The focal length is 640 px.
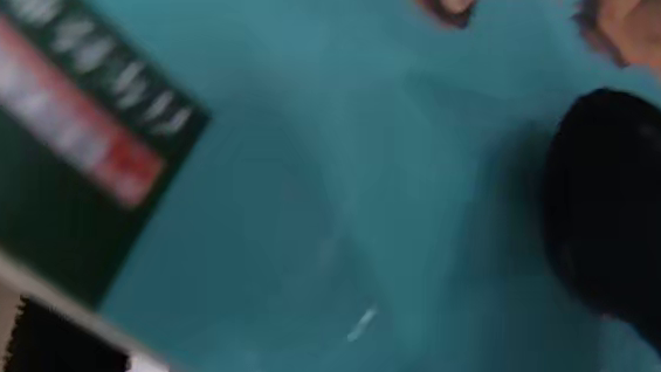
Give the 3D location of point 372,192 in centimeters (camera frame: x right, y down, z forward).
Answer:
(0.6, 0.1, 9.5)

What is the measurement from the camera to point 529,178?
0.099 metres

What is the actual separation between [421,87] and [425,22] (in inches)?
0.44

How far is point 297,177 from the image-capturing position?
0.094 metres

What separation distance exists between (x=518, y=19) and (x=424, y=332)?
0.054 m

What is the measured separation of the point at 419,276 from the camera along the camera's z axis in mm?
93

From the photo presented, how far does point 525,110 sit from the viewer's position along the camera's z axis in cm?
10.2

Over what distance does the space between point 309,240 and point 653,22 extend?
7.2cm

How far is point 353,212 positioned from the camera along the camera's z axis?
94 millimetres

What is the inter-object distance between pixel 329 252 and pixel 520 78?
0.042 meters

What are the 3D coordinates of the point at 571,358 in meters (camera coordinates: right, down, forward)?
(0.037, 0.026, 0.093)

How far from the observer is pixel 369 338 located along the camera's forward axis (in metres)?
0.090

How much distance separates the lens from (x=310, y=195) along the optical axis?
9.4cm

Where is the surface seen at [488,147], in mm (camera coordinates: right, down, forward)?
(25, -6, 100)

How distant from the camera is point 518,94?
103 millimetres

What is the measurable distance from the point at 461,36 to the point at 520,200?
28 mm

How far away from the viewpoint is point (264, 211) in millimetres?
92
